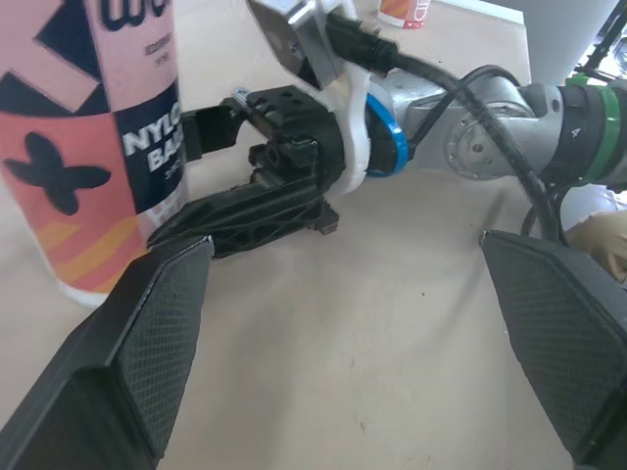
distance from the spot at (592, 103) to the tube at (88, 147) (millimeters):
260
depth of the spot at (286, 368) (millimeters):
171
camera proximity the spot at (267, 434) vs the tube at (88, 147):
tube at (88, 147)
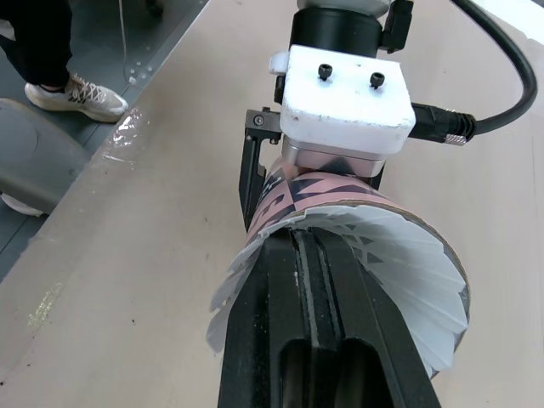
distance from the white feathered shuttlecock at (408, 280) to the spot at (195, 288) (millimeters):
147
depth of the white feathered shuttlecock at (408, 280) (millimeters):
103
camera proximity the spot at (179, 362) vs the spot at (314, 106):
spot at (314, 106)
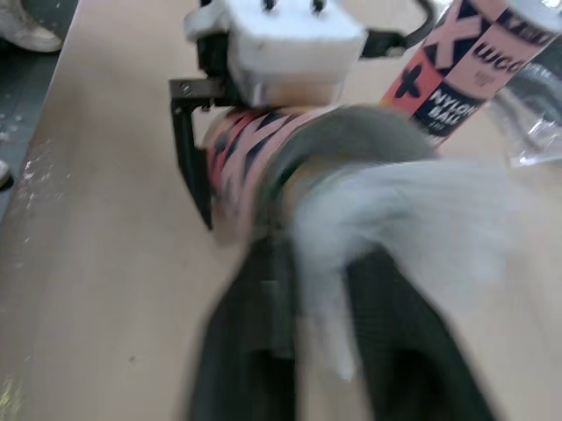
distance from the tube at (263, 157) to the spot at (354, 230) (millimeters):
37
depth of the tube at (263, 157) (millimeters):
101
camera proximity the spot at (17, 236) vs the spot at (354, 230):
spot at (354, 230)
